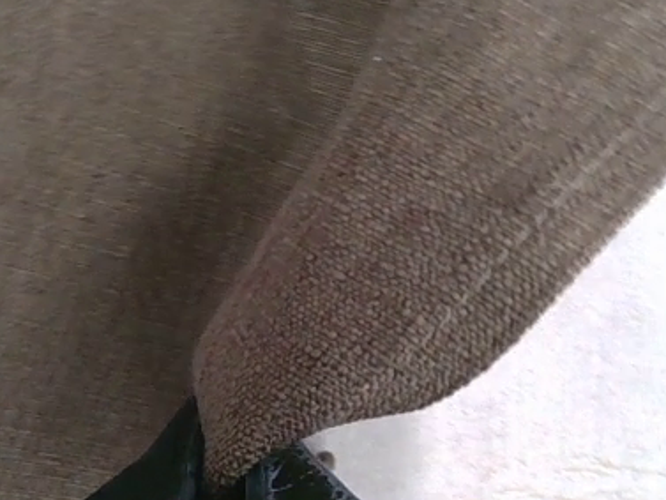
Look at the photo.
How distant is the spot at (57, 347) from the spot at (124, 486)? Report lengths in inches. 2.8
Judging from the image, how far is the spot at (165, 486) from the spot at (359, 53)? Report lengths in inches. 4.4
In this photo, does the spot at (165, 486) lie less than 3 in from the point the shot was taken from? no
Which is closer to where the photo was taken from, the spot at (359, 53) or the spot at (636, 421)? spot at (359, 53)
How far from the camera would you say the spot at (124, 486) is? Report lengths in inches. 3.7
